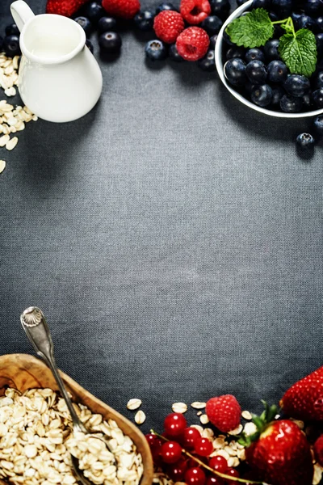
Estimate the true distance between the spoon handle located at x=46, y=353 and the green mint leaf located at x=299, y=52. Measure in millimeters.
Straight line: 258 mm.
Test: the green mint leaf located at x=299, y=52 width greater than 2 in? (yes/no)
no
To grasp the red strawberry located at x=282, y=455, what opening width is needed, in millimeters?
36 mm
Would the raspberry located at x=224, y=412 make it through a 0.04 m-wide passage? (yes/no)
yes
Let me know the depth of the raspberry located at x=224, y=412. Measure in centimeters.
Close to 59.7 cm.
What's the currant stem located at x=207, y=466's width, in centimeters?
My estimate is 0.2 cm.
